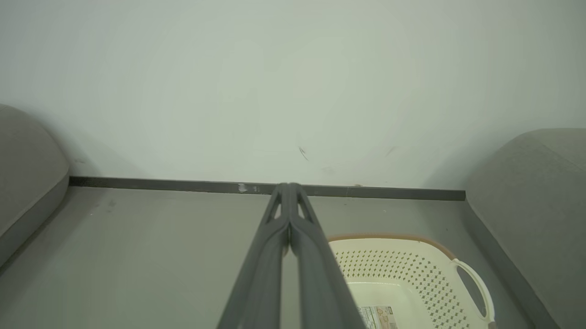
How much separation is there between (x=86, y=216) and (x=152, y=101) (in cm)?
40.2

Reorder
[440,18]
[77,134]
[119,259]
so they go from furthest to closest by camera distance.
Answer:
[77,134]
[119,259]
[440,18]

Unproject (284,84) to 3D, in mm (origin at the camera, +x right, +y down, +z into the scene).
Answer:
(-23, -183, 536)

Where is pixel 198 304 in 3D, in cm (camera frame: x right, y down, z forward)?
(-20.7, 30.9, 46.5)

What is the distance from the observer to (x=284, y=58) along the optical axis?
1.635 feet

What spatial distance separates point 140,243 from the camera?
1.864 ft

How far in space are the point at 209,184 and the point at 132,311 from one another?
386 mm

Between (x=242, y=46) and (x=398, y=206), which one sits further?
(x=398, y=206)

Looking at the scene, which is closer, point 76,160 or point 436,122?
point 436,122

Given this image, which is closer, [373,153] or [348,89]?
[348,89]

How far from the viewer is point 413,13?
43.1cm

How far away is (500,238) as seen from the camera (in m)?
0.505

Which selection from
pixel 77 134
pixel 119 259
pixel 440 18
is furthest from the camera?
pixel 77 134

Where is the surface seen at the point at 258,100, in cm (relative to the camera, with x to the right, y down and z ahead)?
(-9.1, -15.2, 56.4)

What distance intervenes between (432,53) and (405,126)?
0.619 feet

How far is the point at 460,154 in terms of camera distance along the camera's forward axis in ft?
2.118

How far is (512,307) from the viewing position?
47.1 centimetres

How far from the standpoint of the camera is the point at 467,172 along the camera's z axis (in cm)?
68.9

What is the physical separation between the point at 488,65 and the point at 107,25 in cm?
85.8

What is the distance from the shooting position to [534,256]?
0.415 m

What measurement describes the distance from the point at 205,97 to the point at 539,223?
78.0cm

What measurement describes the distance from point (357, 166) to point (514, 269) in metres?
0.436

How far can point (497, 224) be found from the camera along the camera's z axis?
0.511m
